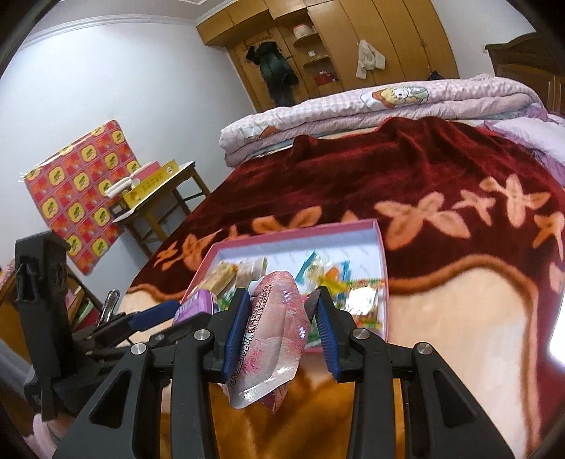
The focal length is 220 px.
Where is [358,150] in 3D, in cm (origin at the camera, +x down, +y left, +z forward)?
(-27.0, -23.3, 60.6)

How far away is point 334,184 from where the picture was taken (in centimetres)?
48.6

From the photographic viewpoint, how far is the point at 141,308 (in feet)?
1.277

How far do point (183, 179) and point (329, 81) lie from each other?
2.302 metres

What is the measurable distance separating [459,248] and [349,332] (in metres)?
0.250

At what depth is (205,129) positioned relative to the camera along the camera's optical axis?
6.858 feet

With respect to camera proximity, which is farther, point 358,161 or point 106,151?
point 106,151

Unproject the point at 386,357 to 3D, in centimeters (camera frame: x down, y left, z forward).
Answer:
(4.2, -3.5, 6.1)

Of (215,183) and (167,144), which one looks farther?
(215,183)

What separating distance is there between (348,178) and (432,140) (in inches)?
12.05

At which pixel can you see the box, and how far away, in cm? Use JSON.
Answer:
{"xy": [366, 254], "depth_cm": 28.0}

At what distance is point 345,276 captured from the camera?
256 millimetres

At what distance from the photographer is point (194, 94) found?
6.333 ft

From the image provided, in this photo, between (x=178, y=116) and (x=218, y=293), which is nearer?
(x=218, y=293)

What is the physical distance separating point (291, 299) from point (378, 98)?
102.4 cm

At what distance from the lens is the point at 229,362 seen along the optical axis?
68mm

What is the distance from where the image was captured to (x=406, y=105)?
2.397ft

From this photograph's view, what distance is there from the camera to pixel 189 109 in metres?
1.868
